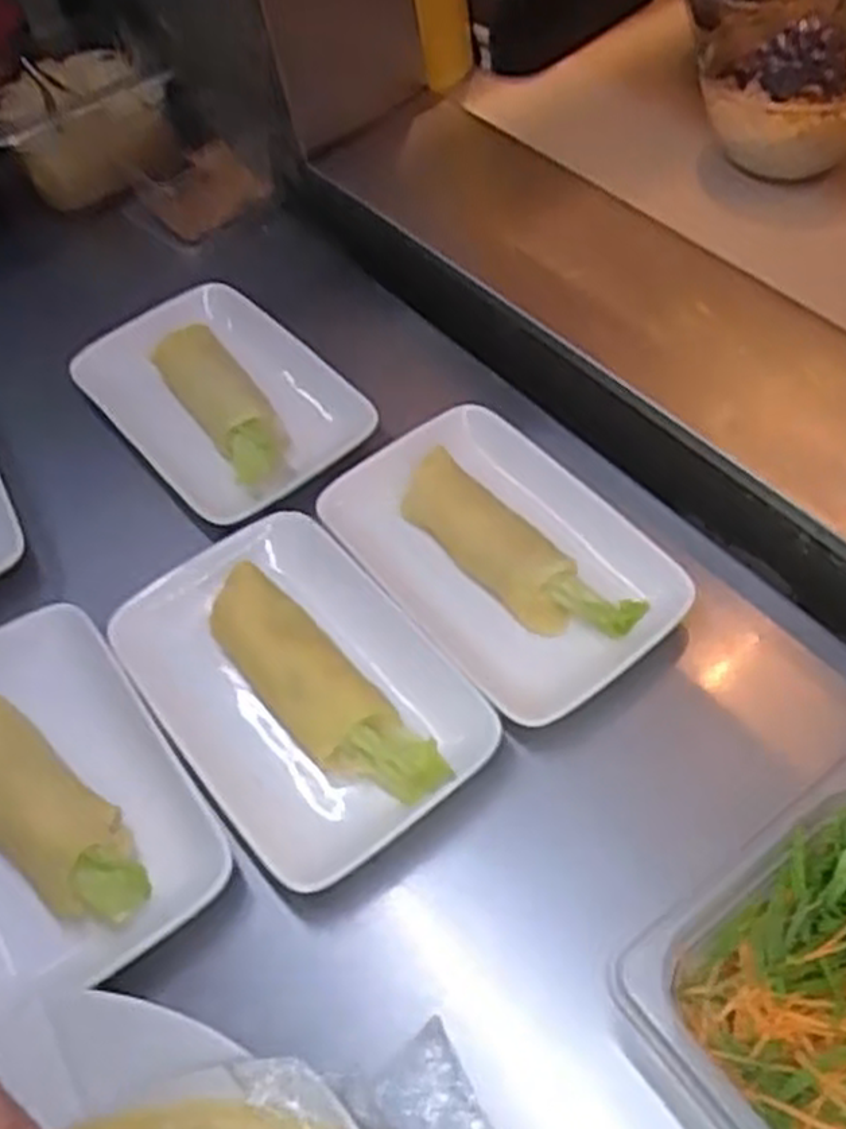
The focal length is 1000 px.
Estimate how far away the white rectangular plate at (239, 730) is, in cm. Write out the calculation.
Edge pixels: (194, 555), (409, 827)
Physical span ≈ 19.2 cm
Span in the image = √((409 − 194)² + (827 − 555)²) = 347 px
Depth = focal length × physical span / span in the image = 1000 × 19.2 / 347 = 55.3 cm
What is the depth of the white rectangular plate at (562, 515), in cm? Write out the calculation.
Edge pixels: (399, 438), (622, 673)
Physical span ≈ 19.5 cm
Span in the image = √((622 − 399)² + (673 − 438)²) = 324 px
Depth = focal length × physical span / span in the image = 1000 × 19.5 / 324 = 60.2 cm
